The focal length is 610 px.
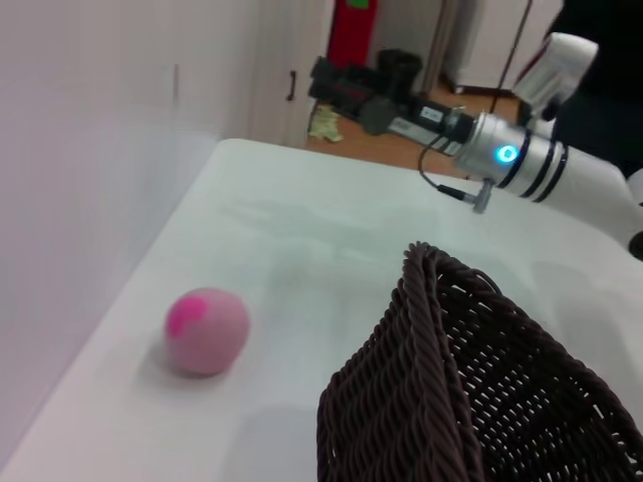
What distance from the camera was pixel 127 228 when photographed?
520 mm

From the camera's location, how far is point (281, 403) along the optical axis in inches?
18.22

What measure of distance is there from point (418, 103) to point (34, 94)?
339 mm

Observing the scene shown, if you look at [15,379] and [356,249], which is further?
[356,249]

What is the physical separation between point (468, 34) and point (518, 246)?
91.91 inches

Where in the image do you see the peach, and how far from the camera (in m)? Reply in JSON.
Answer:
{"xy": [206, 331], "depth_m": 0.444}

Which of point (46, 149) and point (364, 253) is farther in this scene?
point (364, 253)

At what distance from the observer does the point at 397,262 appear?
651 millimetres

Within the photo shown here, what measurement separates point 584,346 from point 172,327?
38.5 cm

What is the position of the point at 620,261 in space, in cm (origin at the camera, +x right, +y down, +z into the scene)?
(36.0, 2.1, 72.9)

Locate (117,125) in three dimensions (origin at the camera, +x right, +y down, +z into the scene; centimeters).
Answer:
(-14.7, -8.8, 45.7)

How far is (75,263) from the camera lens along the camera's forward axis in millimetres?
430

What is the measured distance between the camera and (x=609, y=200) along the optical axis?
53.8 centimetres

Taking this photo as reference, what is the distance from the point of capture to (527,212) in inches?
31.35

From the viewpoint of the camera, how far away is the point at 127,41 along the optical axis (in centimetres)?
44.9

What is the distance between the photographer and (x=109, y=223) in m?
0.478

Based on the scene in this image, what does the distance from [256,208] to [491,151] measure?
27.3 cm
